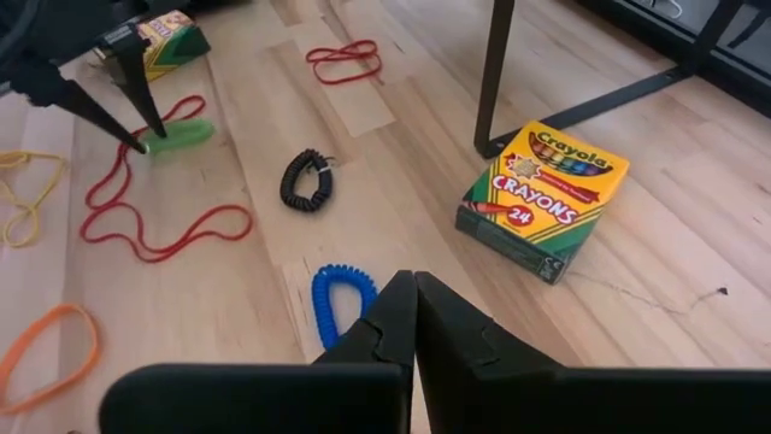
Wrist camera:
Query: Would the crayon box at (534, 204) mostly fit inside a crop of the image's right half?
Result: Yes.
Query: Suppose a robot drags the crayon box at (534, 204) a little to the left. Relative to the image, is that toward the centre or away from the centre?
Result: Toward the centre.
